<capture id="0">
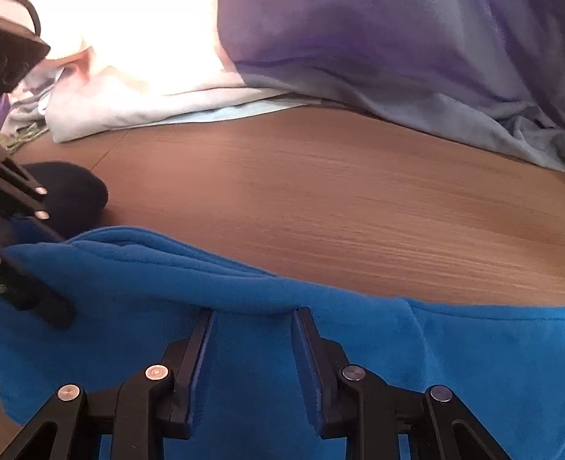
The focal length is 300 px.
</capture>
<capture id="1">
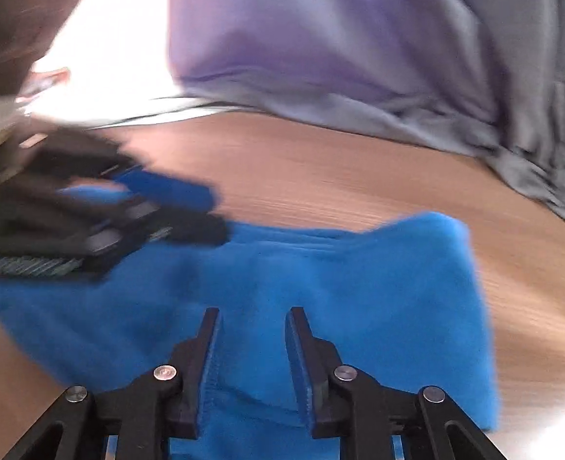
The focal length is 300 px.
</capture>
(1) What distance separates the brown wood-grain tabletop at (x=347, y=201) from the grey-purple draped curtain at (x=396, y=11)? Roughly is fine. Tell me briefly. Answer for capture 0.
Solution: It comes to 192mm.
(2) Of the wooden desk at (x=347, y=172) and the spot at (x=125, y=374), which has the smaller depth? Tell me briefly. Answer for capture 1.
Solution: Going with the spot at (x=125, y=374).
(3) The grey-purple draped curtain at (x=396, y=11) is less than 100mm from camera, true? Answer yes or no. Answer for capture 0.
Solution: No.
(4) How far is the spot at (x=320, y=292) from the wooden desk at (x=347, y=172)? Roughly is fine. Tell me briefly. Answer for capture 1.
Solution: 194mm
